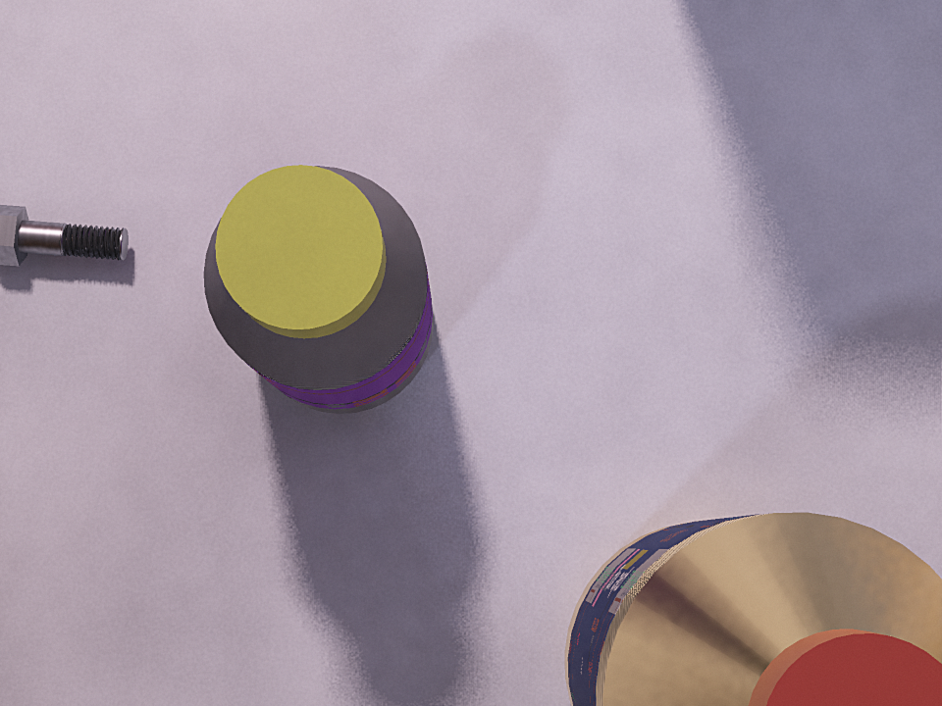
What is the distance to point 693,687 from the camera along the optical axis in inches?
10.39

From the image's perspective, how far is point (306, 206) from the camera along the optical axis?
0.304m

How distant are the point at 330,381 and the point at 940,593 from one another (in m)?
0.122

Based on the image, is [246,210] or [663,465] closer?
[246,210]

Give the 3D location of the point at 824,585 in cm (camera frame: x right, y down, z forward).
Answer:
(5.6, 3.7, 26.6)

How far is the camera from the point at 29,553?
0.399 m

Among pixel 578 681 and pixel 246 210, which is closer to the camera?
pixel 246 210

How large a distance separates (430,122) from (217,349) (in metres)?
0.075

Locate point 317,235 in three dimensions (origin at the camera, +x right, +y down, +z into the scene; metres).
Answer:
(-0.028, -0.021, 0.304)

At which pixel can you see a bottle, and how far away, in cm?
(321,287), 30.3 cm

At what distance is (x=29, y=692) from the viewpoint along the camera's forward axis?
395mm

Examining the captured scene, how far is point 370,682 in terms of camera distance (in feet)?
1.299

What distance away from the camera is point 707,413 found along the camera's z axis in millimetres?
403

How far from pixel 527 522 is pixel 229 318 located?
0.106 m

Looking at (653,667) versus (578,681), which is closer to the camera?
(653,667)

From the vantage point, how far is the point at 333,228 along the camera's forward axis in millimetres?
304

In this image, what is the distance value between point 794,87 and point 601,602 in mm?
146

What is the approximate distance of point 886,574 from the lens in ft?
0.900
